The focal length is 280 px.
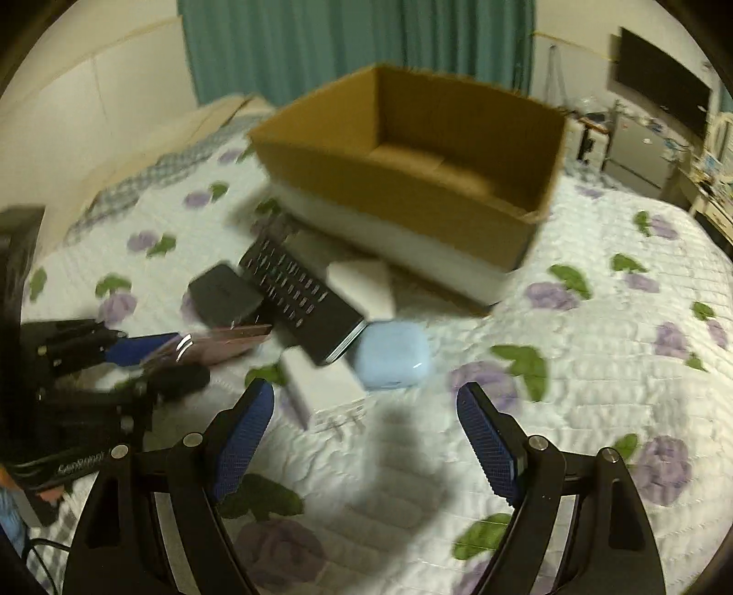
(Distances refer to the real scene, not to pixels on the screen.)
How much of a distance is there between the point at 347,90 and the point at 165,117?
793 mm

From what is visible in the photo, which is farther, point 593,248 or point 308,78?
point 308,78

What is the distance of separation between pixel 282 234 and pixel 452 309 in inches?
7.02

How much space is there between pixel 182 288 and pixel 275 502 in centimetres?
20.7

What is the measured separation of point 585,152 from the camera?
97.3cm

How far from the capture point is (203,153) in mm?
380

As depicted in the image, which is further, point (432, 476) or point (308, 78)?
point (308, 78)

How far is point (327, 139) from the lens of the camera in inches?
9.93

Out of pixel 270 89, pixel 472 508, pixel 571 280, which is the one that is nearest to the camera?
pixel 472 508

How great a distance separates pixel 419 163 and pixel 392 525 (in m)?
0.335

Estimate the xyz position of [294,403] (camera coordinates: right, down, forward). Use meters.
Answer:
(-0.043, 0.057, 0.158)

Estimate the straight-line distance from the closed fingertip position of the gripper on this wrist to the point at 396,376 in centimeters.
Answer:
4.1

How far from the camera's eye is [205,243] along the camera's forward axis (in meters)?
0.260

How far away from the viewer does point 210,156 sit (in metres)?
0.369

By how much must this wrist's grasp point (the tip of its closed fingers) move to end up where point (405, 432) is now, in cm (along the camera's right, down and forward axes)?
(2.0, 3.3, 1.6)

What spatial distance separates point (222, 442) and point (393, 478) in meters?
0.091

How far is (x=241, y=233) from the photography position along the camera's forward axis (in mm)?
269

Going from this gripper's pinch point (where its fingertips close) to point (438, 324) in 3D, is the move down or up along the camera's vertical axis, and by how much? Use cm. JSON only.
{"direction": "up", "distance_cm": 2.4}

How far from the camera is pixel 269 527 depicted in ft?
0.331

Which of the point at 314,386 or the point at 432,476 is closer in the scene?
the point at 432,476

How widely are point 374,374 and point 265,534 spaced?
112 mm

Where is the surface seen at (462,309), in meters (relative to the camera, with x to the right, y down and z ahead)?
(0.073, 0.002, 0.208)

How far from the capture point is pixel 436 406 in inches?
6.07

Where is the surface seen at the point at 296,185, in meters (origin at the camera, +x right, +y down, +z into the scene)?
(-0.054, -0.093, 0.197)

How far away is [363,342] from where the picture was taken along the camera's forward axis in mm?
176

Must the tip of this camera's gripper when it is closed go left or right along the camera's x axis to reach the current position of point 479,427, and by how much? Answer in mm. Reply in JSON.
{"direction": "right", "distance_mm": 39}

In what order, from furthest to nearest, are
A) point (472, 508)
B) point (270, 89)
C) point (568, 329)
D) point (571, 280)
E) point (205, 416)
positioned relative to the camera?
point (270, 89) → point (571, 280) → point (568, 329) → point (205, 416) → point (472, 508)
